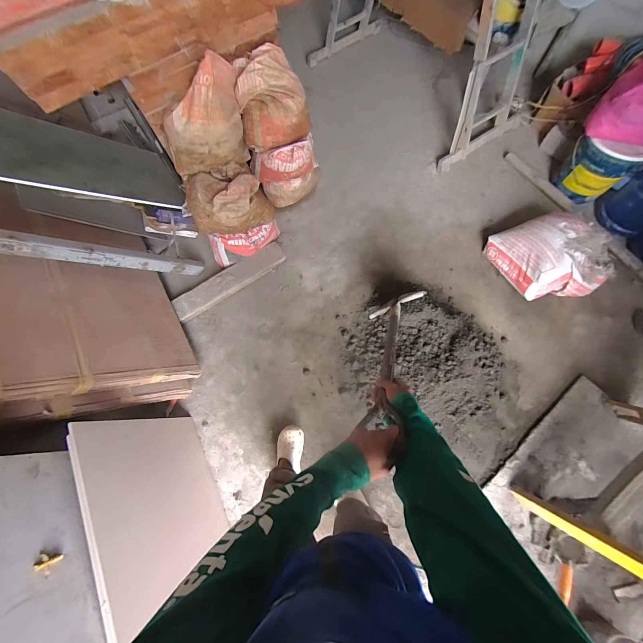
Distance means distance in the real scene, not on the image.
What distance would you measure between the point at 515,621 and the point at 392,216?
163.9cm

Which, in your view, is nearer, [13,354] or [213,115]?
[13,354]

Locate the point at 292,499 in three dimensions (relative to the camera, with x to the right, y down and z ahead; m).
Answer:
(-0.041, 0.253, 0.412)

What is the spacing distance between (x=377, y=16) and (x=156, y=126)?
5.643 ft

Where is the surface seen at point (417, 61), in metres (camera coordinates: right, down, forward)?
(0.619, -1.678, 1.925)

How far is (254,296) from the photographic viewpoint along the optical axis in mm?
1466

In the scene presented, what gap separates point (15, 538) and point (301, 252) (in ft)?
4.461

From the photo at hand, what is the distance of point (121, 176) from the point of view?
1.368m

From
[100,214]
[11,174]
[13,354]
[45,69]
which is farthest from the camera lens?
[100,214]

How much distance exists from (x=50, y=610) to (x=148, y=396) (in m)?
0.641

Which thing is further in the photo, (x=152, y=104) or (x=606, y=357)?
(x=606, y=357)

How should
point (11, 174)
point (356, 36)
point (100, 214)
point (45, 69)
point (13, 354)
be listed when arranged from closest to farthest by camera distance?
1. point (13, 354)
2. point (45, 69)
3. point (11, 174)
4. point (100, 214)
5. point (356, 36)

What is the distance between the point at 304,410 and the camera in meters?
1.312

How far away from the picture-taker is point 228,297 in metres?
1.451

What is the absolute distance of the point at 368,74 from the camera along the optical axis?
1975 millimetres

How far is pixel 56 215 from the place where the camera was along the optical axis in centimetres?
119.2

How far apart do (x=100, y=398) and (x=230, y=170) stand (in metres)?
1.003

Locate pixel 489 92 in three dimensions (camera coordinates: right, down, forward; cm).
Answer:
(101.2, -138.0, 179.3)

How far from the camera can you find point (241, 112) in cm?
120.5

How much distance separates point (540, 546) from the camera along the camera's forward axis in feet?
3.583

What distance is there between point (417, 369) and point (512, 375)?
48.0cm

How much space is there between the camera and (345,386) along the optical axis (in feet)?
4.392
